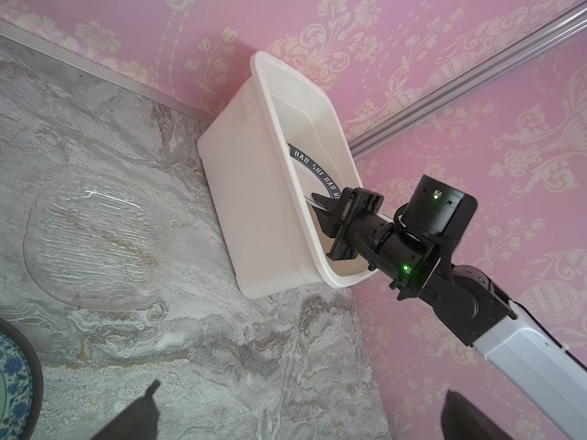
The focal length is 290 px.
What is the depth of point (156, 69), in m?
0.460
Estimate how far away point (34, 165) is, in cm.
31.3
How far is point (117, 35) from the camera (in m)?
0.399
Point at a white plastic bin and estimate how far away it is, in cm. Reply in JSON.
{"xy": [284, 234], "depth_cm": 39.3}
